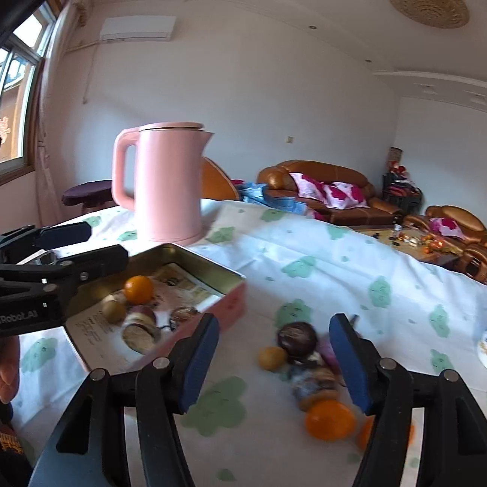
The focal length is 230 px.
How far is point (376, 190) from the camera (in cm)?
395.6
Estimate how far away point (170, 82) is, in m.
1.69
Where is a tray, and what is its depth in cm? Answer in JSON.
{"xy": [206, 262], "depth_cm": 29.3}
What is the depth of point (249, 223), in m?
0.46
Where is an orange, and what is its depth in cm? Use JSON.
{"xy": [330, 419], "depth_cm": 13.8}
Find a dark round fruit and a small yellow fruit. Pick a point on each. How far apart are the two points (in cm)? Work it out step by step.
Dark round fruit: at (296, 337), depth ≈ 22.0 cm
Small yellow fruit: at (272, 358), depth ≈ 19.9 cm
Offset across the image ≈ 2.8 cm
Depth offset = 22.0 − 19.9 = 2.1 cm
Straight-line distance = √(offset across the image² + depth offset²) = √(2.8² + 2.1²) = 3.5 cm
